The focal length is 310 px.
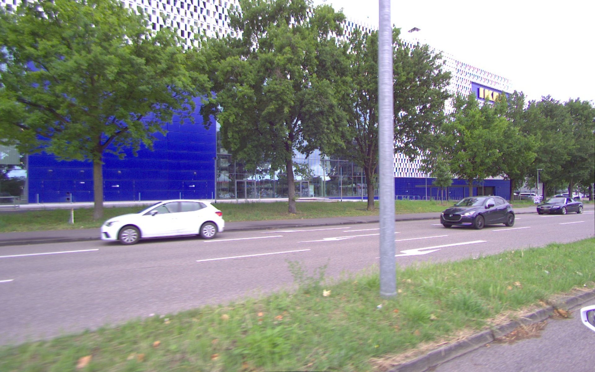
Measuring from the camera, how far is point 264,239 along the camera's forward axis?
9.77m

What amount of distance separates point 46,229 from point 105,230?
100 inches

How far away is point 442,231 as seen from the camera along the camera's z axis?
1121 centimetres

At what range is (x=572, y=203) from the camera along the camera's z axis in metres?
25.7

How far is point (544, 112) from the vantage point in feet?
167

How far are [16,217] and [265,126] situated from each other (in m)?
13.5

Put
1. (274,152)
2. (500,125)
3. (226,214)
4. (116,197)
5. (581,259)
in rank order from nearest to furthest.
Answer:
(581,259) < (226,214) < (274,152) < (116,197) < (500,125)

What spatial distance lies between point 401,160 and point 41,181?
48.0 m

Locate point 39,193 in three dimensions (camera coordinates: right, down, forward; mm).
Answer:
(-23372, 486, 27355)

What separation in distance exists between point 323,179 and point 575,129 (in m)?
40.3

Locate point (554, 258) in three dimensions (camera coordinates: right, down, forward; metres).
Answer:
(4.40, 1.17, 5.26)

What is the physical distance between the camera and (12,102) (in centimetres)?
1223

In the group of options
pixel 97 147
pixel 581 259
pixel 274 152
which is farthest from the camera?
pixel 274 152

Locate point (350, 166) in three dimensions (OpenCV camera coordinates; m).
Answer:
(7.82, -3.25, 46.83)

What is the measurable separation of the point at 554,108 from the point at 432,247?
5939 centimetres

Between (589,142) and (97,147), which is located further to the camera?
(589,142)

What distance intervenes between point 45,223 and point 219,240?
11005 mm

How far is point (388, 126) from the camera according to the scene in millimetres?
3671

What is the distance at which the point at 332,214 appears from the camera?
20372mm

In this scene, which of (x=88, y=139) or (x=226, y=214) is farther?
(x=88, y=139)

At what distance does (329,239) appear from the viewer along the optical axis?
9534 mm

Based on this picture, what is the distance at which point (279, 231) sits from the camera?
12.4 meters

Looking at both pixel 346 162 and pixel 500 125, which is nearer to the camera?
pixel 500 125
